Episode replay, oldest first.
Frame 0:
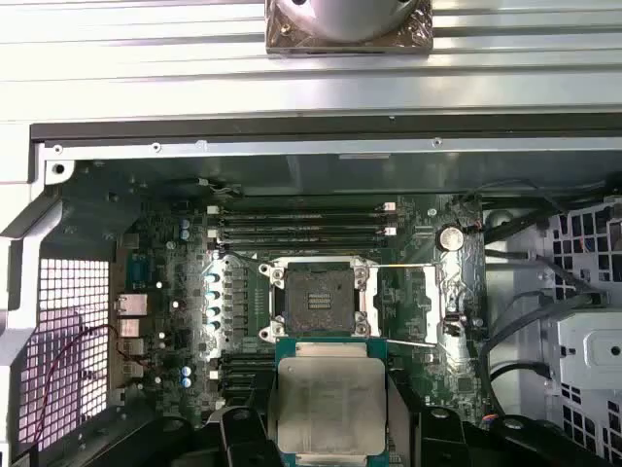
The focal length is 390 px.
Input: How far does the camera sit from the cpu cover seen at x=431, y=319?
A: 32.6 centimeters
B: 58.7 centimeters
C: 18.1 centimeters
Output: A
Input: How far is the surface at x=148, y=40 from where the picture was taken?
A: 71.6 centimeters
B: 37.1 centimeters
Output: B
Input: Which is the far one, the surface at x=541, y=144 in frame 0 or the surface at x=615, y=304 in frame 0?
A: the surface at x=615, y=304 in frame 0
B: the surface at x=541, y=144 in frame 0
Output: A
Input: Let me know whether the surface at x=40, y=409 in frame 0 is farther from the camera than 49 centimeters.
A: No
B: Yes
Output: A
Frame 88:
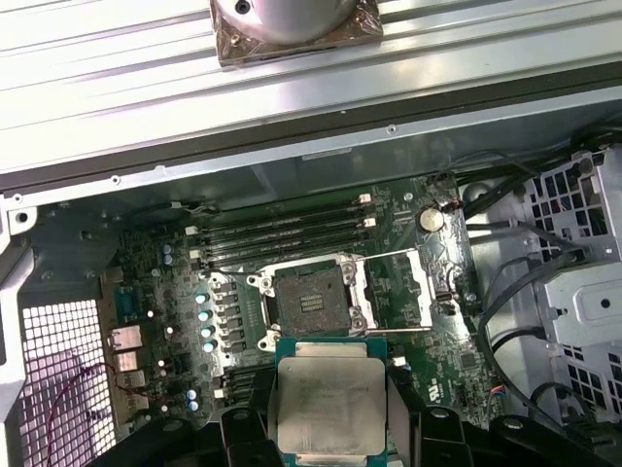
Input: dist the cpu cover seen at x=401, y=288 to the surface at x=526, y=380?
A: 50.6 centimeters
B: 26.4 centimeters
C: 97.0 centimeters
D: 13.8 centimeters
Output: D
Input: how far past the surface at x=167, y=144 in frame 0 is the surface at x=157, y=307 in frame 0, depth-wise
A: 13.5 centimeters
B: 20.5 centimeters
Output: A
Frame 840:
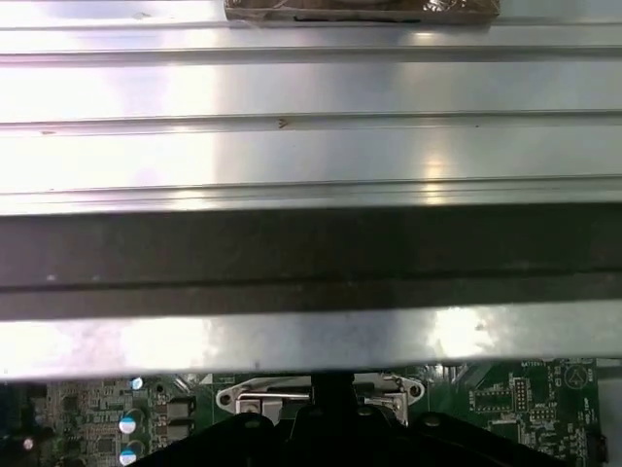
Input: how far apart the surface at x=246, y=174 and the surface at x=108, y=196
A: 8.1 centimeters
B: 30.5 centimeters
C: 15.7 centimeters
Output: A
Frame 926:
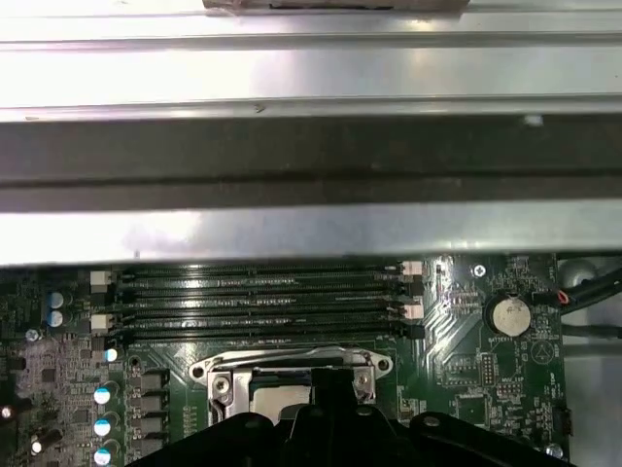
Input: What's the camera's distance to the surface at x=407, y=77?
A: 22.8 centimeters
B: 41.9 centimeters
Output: A
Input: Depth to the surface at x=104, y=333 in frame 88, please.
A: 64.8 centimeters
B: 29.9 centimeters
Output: B
